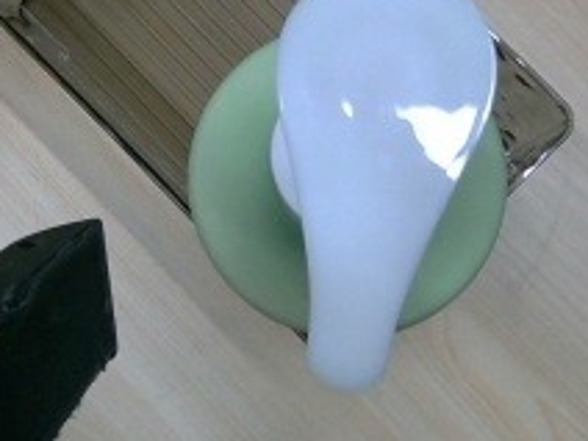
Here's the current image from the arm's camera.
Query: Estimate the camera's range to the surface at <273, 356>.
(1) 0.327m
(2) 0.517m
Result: (1)
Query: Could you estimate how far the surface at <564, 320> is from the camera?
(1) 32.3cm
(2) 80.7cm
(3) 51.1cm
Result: (1)
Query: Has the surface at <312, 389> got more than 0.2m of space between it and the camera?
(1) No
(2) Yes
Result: (2)
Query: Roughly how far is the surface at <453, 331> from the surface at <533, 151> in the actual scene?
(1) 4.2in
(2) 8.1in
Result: (1)
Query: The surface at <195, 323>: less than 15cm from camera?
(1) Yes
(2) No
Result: (2)
